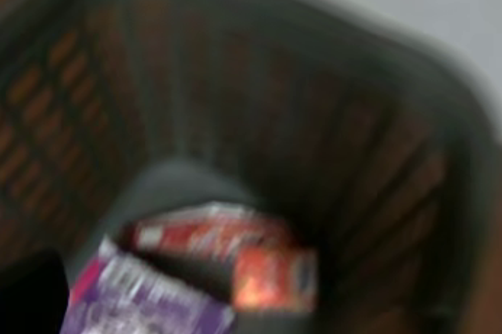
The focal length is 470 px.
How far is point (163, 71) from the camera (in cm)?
38.9
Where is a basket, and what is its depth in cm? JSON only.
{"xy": [157, 89], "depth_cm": 40.9}
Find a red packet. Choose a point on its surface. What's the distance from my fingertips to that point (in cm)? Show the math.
Where the fingertips would meet: at (283, 276), depth ≈ 9.5 cm
Red packet: at (276, 270), depth ≈ 41.9 cm
Ahead = object depth − fingertip depth = 41.9 − 9.5 = 32.4 cm
Right of the fingertips ≈ -1.0 cm
Down from the fingertips ≈ 10.9 cm
Total distance = √(ahead² + right² + down²) = √(32.4² + (-1.0)² + 10.9²) = 34.2 cm
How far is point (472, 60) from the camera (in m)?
0.55
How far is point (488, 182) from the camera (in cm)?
24.8
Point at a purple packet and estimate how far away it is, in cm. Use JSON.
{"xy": [144, 324], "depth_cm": 35.9}
